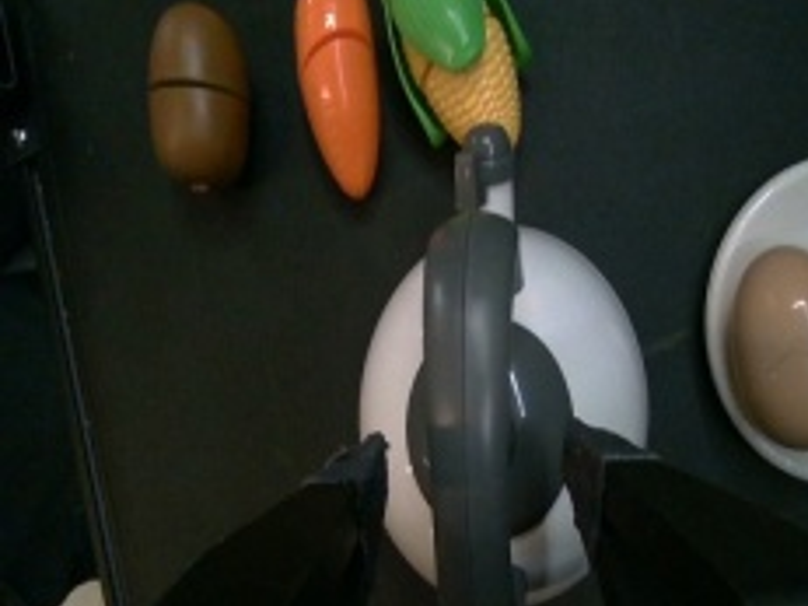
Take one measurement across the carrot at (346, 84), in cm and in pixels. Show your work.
Actual size ≈ 2.7 cm
Edge pixels: (303, 90), (376, 81)
Apparent size = sqrt((376 - 303)^2 + (90 - 81)^2) = 74 px
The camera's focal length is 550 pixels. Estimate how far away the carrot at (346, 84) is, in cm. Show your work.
Depth = focal length * actual size / apparent size = 550 * 2.7 / 74 = 20.1 cm
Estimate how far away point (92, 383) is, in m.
0.246
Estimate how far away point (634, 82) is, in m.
0.223
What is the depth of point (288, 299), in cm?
23.4
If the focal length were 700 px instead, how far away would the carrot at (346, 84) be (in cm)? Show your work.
Depth = focal length * actual size / apparent size = 700 * 2.7 / 74 = 25.5 cm
